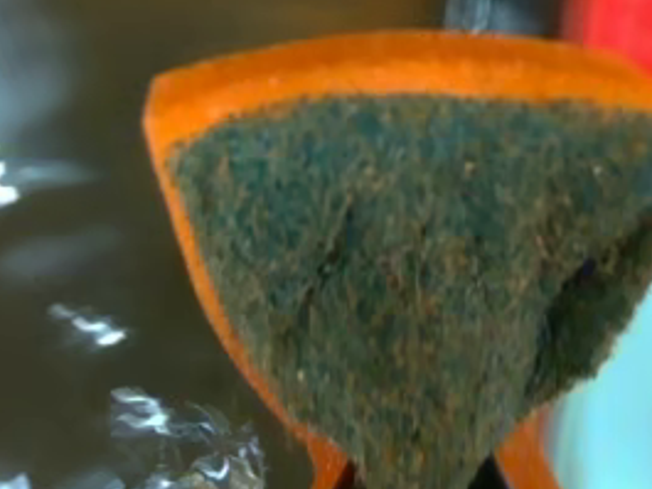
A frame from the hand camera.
Estimate the camera's range to the spot at (x=156, y=291). Report lengths in meters. Format: JSON
Answer: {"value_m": 0.210}
Estimate the camera's range to the spot at (x=449, y=25). Report lengths in meters. Format: JSON
Answer: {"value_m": 0.207}
Estimate the camera's range to the spot at (x=544, y=136). Report lengths in meters. Format: JSON
Answer: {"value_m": 0.071}
Estimate the camera's range to the spot at (x=40, y=396). Report lengths in meters. Format: JSON
Answer: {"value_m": 0.211}
Estimate the camera's range to the spot at (x=596, y=310). Report lengths in meters. Format: JSON
Answer: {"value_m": 0.078}
Estimate the camera's range to the spot at (x=434, y=3). Report lengths in meters. Format: JSON
Answer: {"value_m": 0.206}
